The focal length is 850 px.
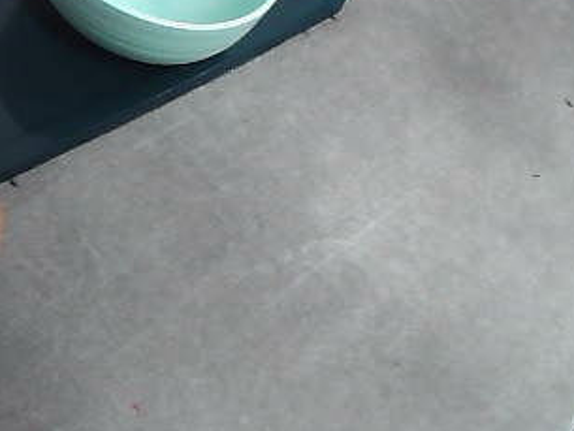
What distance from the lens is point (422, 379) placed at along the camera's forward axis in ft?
1.314

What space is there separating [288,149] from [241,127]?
26 millimetres

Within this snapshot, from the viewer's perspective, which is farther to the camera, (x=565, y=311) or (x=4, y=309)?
(x=565, y=311)

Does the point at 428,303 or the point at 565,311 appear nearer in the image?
the point at 428,303

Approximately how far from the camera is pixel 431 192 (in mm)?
464

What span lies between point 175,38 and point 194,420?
168 mm

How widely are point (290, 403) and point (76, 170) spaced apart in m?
0.141

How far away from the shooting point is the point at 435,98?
50.2 cm

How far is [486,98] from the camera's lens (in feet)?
1.706

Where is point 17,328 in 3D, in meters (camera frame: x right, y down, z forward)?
(-0.106, 0.045, 0.345)

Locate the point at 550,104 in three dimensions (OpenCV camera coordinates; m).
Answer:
(0.167, -0.071, 0.540)

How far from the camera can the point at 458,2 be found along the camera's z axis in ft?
1.822

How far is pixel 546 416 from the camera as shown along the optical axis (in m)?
0.415

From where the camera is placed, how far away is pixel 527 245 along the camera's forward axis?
0.471 meters

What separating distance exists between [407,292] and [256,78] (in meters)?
0.140

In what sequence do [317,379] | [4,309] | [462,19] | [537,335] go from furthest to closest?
[462,19] → [537,335] → [317,379] → [4,309]

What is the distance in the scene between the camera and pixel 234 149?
0.431 metres

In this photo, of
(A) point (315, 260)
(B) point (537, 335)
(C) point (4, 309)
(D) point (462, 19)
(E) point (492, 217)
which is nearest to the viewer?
(C) point (4, 309)

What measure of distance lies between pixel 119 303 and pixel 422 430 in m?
0.148

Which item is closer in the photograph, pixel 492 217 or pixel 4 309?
pixel 4 309

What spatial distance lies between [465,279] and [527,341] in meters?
0.046

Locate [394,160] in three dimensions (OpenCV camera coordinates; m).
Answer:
(0.058, -0.030, 0.465)

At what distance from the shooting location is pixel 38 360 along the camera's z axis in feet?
1.119
